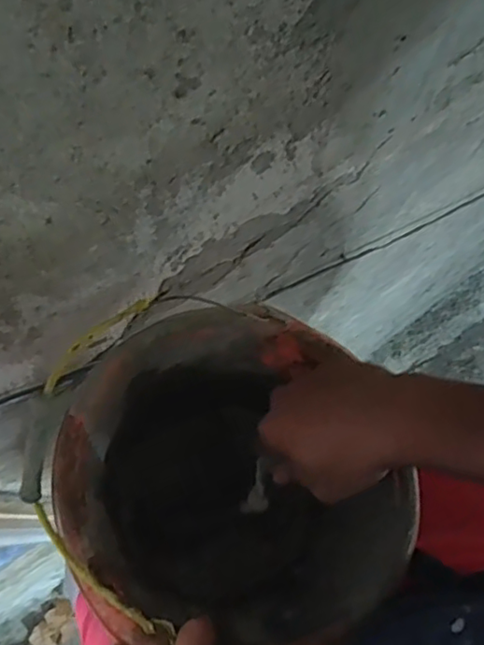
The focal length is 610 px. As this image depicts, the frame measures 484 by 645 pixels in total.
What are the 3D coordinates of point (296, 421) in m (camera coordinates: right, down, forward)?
(0.039, 0.071, 0.438)

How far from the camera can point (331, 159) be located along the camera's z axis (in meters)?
0.613

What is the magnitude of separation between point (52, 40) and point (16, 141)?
61mm

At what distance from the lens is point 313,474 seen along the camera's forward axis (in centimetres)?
43.3

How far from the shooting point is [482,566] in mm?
534

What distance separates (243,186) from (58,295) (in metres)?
0.187

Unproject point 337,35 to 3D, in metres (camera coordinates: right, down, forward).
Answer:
(0.067, -0.202, 0.434)

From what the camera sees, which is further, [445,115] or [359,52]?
[445,115]

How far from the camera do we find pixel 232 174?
1.681 feet

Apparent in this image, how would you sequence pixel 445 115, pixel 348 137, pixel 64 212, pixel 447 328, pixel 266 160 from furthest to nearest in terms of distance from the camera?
pixel 447 328, pixel 445 115, pixel 348 137, pixel 266 160, pixel 64 212

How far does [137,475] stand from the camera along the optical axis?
1.992ft

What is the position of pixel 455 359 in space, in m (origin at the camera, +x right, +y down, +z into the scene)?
(0.857, 0.149, 2.451)

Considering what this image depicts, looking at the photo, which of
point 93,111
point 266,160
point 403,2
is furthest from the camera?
point 266,160

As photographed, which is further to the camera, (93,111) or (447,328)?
(447,328)

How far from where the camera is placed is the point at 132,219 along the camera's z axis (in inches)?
18.44

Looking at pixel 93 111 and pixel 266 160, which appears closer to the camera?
pixel 93 111

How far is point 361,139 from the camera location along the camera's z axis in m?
0.626

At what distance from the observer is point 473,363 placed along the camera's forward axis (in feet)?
7.983

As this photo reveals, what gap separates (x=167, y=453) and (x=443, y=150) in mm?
529

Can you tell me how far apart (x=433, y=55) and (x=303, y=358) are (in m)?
0.305

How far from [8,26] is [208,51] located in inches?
5.16

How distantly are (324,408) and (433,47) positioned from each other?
0.350 meters

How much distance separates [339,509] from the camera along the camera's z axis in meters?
0.591
